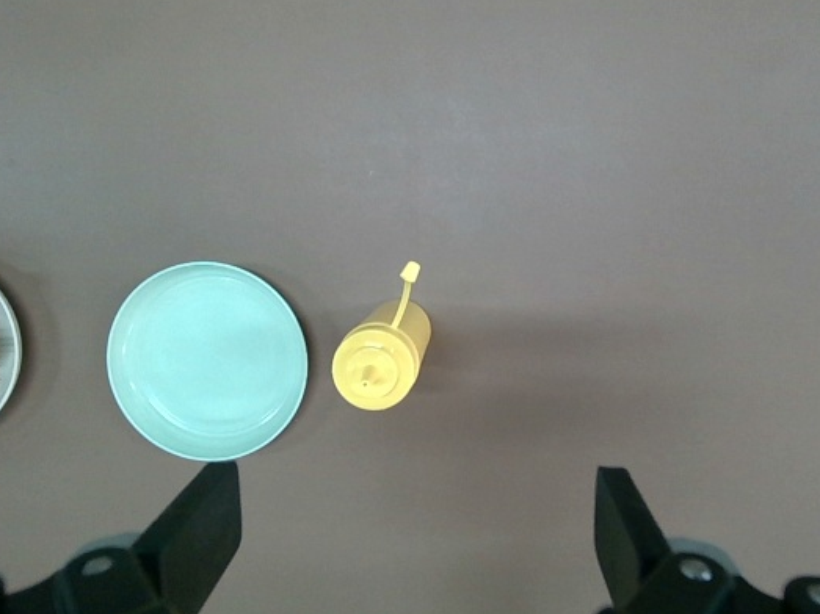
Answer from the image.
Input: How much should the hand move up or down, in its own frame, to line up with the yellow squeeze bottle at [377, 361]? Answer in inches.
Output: 1.7 down
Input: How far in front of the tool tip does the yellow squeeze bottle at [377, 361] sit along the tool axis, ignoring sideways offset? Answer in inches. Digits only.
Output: 10.7
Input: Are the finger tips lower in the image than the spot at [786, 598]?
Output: no
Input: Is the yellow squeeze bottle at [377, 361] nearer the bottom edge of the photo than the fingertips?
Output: no
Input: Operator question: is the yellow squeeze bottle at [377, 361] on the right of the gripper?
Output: no
